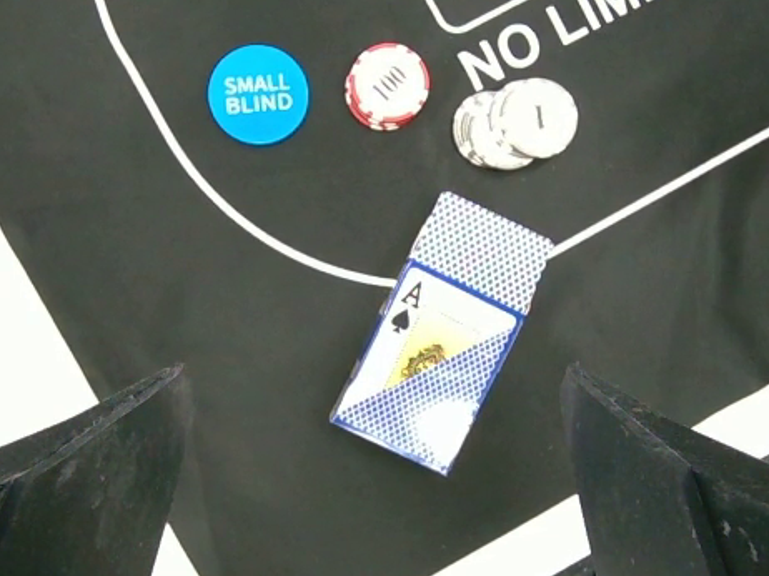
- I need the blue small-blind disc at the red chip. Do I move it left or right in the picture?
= right
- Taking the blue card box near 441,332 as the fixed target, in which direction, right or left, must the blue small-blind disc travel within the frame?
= right
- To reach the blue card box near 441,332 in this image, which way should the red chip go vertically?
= down
